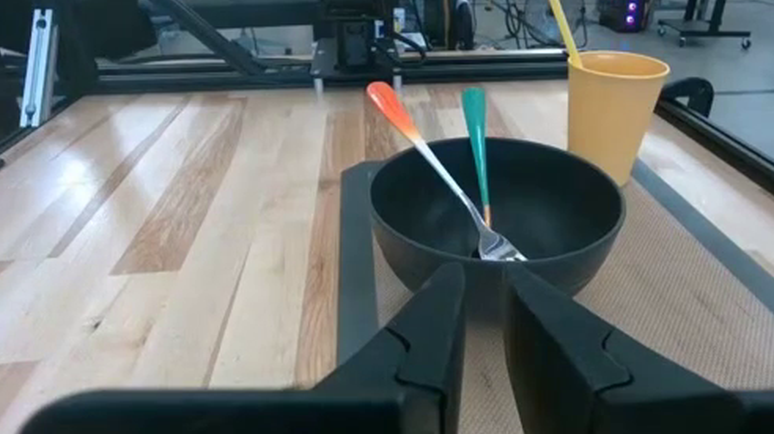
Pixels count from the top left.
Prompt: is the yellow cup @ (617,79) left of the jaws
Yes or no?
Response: No

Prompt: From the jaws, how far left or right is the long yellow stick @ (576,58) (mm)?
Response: Right by 103 mm

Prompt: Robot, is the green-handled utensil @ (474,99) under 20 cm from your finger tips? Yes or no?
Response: No

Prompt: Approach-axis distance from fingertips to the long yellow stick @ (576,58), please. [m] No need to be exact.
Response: 0.33 m

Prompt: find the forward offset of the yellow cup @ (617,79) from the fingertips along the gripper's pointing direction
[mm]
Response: 299 mm

